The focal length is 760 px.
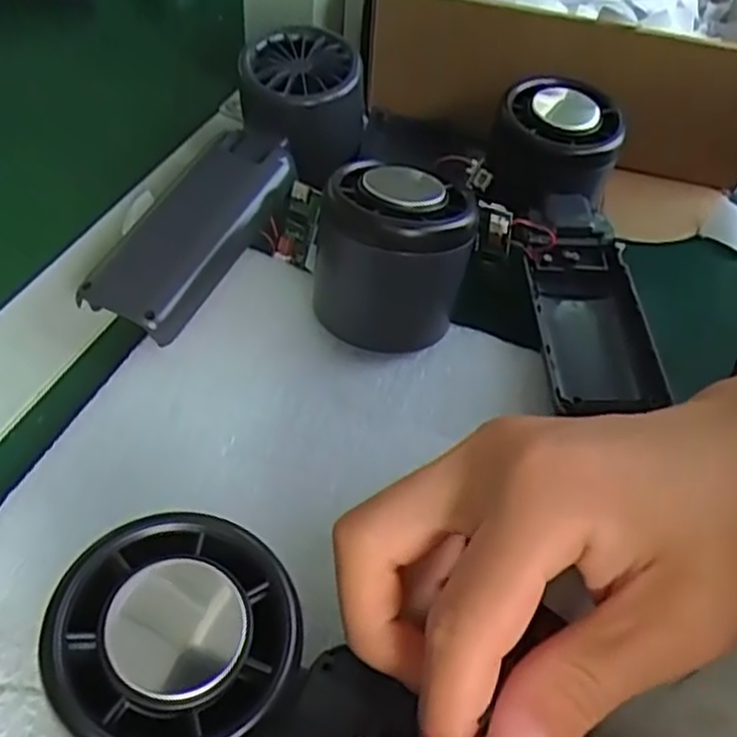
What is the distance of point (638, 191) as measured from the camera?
391mm

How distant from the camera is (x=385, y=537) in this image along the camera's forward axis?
0.595 feet

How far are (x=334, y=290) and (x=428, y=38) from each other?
15.1cm

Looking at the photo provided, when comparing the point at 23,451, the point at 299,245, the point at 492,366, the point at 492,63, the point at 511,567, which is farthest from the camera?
the point at 492,63

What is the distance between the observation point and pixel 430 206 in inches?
10.21

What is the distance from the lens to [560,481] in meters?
0.17

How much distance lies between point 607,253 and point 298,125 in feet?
0.47

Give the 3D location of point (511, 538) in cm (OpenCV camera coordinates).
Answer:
(3.1, 3.7, 16.5)

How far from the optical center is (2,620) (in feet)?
0.70

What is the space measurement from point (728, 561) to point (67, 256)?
0.922 ft

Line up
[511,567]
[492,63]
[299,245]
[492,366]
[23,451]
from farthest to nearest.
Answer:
[492,63] → [299,245] → [492,366] → [23,451] → [511,567]

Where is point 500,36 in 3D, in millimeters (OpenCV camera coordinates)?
(62, -157, 359)

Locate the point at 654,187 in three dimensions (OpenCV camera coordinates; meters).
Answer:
(0.146, -0.092, 0.388)

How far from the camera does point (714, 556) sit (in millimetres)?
168

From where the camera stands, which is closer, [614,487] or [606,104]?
[614,487]

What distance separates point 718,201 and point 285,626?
304 millimetres

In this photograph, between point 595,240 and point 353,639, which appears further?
point 595,240

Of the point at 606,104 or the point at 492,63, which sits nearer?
the point at 606,104

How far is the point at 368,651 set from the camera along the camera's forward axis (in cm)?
18.3

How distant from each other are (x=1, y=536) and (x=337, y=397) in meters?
0.12

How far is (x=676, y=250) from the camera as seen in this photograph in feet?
1.18

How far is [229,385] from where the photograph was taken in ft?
0.90

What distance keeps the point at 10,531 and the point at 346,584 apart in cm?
11.4
